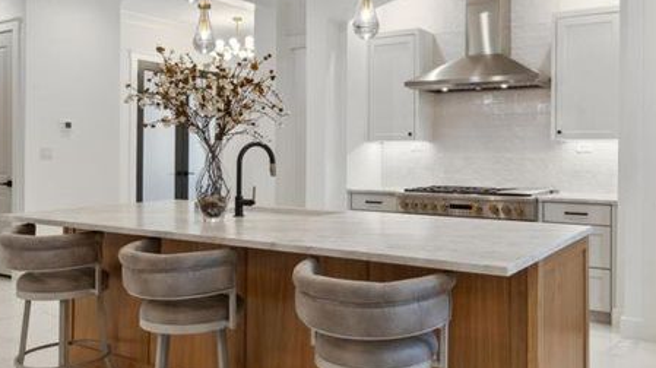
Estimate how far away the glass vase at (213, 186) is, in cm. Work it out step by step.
Edges: (211, 145), (211, 218)
Actual size ≈ 35.8 cm
Apparent size = 218 − 145 = 73 px
Focal length ≈ 650 px
Depth = focal length × actual size / apparent size = 650 × 35.8 / 73 = 318.8 cm
